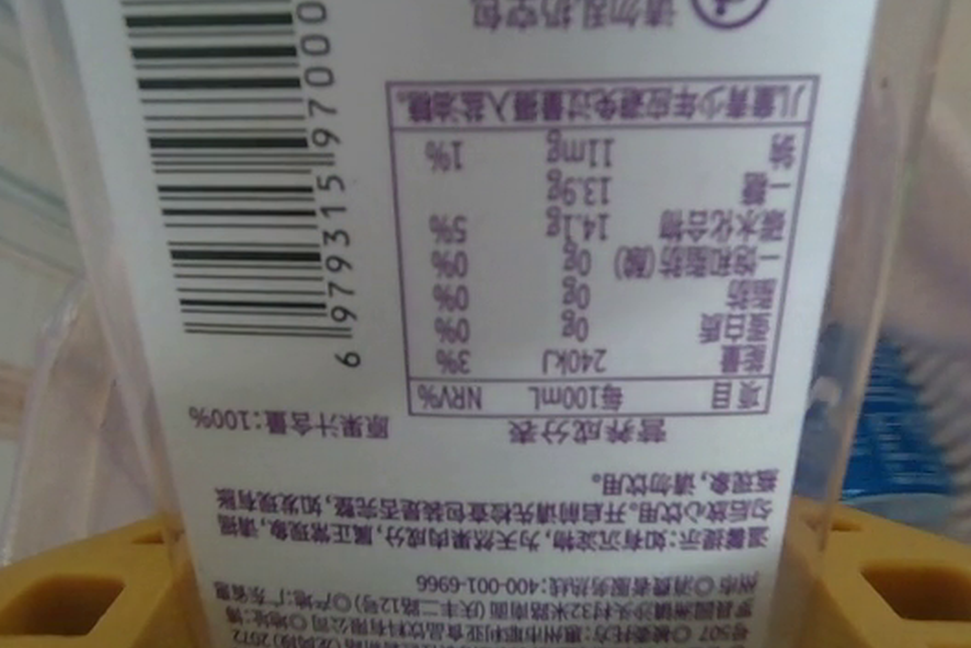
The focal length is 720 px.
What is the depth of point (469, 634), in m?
0.07
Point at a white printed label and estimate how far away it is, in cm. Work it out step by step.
Location: (490, 196)
Opposite edges: (133, 292), (827, 280)
Size in the image = √((827 − 133)² + (292 − 280)²) = 694 px
Real size ≈ 5.4 cm
Depth = focal length × real size ÷ size in the image = 720 × 5.4 ÷ 694 = 5.6 cm
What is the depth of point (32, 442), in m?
0.20
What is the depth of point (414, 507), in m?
0.06
